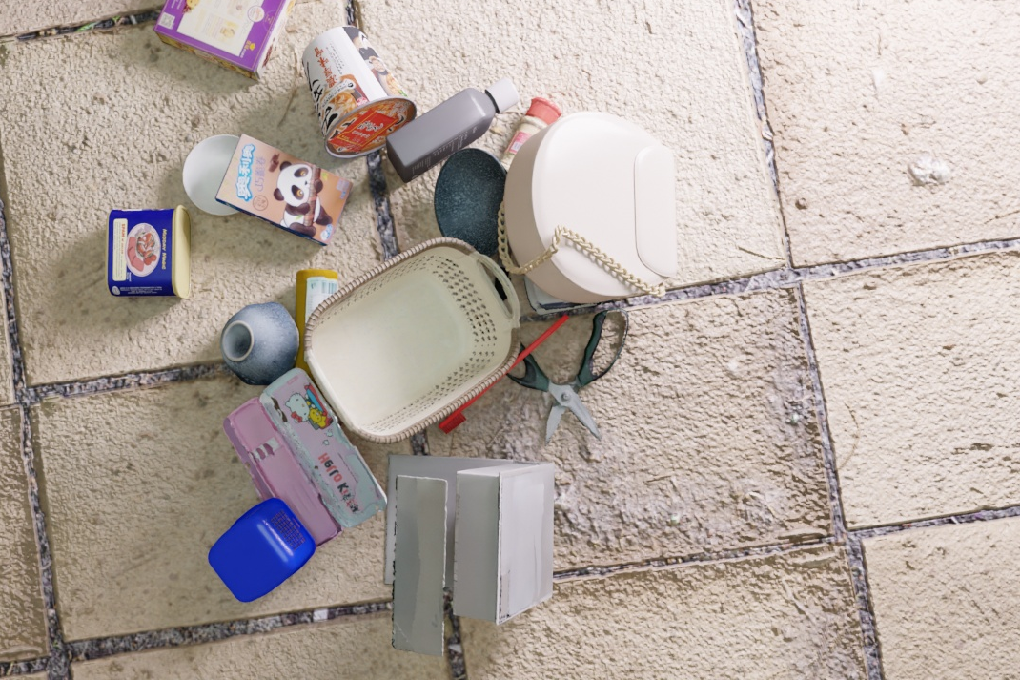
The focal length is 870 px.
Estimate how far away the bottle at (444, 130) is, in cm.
109.0
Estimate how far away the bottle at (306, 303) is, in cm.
109.3
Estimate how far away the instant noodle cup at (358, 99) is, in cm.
108.5
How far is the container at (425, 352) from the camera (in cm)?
102.1
